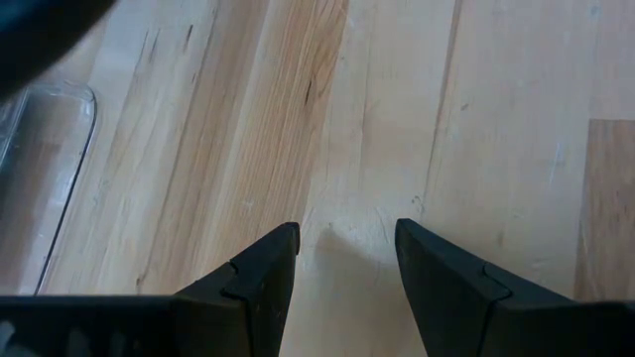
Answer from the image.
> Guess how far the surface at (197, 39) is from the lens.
The camera is separated from the surface at (197, 39) by 15.1 cm.
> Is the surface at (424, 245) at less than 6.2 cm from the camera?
no
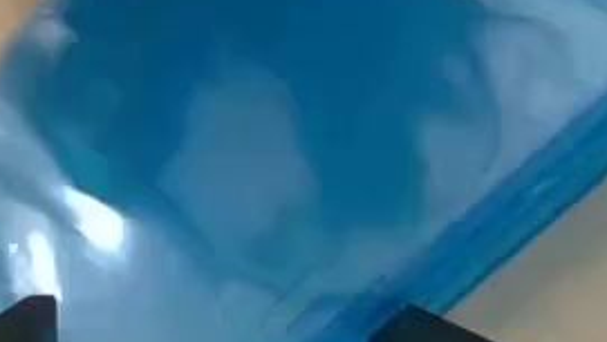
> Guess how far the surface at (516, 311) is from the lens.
The camera is separated from the surface at (516, 311) by 14.3 cm.
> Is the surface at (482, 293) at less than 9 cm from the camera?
no
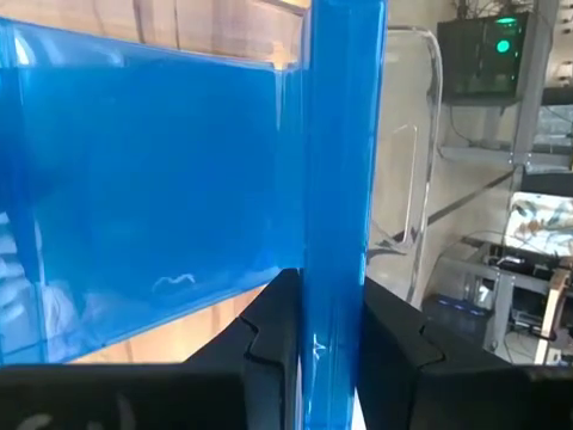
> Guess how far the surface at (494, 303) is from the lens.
The camera is separated from the surface at (494, 303) by 306.5 cm.
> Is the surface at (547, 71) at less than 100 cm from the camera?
no
